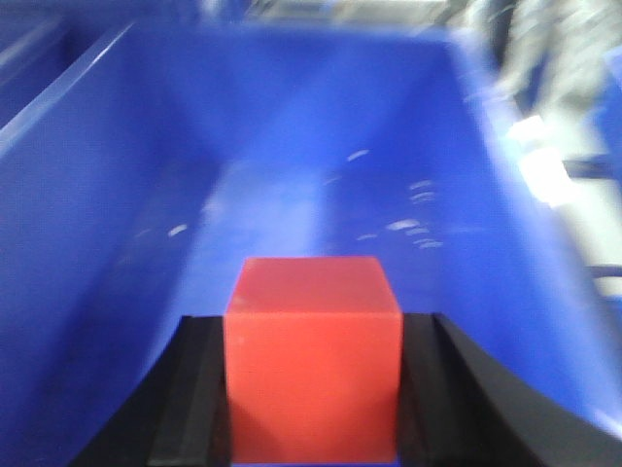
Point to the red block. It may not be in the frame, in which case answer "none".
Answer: x=312, y=356
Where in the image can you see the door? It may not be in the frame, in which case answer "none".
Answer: none
